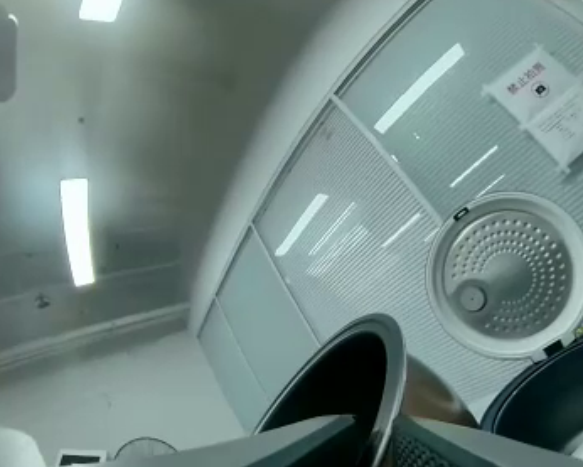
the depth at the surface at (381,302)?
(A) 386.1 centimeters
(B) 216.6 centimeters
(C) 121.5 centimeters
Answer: C
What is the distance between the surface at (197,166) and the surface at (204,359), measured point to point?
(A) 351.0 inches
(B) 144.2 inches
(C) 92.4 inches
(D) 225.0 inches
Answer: C
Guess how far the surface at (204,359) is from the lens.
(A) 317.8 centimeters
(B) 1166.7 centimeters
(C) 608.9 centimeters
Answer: A
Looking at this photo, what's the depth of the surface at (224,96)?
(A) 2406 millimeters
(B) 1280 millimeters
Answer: A
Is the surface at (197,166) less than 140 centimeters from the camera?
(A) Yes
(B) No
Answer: B
